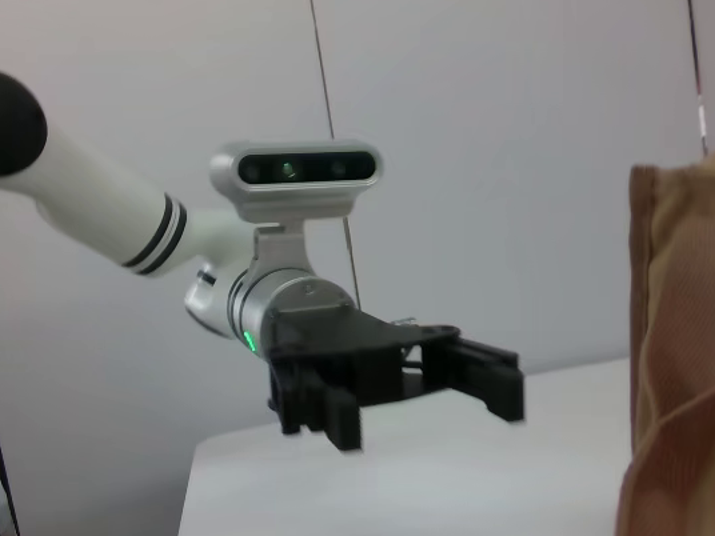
real distance pixel column 207, row 112 to pixel column 82, row 92: 12.2 cm
pixel column 480, row 412 depth (from camera): 76.1 cm
est. distance pixel column 548, row 116 to pixel column 4, row 22: 55.9 cm
